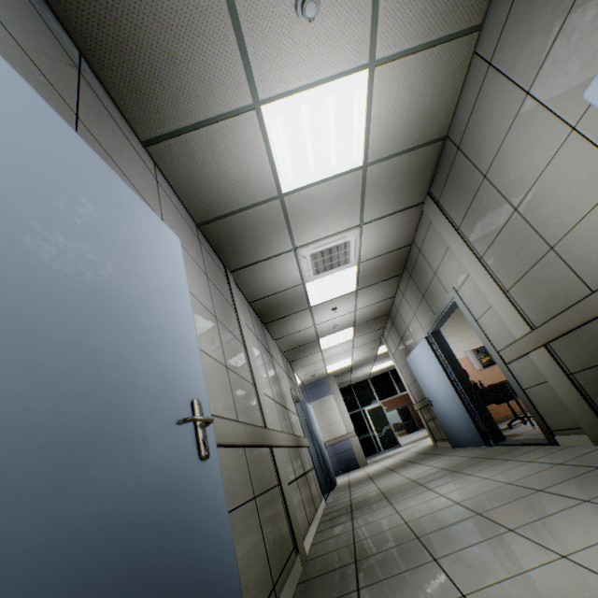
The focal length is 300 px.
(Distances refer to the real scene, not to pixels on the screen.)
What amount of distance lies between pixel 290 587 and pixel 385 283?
199 inches

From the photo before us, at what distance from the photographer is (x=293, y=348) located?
7.78 metres

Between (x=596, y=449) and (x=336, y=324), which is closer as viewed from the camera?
(x=596, y=449)

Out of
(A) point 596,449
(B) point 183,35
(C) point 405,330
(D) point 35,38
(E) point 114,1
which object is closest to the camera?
(D) point 35,38

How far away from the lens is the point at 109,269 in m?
1.00

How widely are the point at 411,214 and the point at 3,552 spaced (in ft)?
15.7

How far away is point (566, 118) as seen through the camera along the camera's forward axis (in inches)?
84.0

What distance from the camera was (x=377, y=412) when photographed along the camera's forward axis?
1395 cm

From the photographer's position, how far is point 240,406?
252 centimetres

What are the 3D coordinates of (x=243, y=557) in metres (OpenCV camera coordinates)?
(-0.30, 1.39, 1.60)

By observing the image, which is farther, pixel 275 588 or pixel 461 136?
pixel 461 136

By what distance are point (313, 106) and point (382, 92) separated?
66 cm

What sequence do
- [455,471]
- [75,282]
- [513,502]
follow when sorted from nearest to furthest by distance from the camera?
[75,282] < [513,502] < [455,471]

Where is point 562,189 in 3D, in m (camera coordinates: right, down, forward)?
(2.06, -0.86, 2.34)

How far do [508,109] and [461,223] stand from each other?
1.36 meters

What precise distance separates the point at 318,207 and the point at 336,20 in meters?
1.77

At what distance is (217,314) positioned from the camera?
9.34ft

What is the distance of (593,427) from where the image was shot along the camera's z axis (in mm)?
2809

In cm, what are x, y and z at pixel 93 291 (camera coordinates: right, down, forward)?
(-61, -2, 89)

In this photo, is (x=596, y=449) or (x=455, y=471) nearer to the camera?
(x=596, y=449)

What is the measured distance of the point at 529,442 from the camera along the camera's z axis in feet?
13.0

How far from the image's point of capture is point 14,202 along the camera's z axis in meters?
0.75

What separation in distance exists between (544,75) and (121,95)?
304 cm
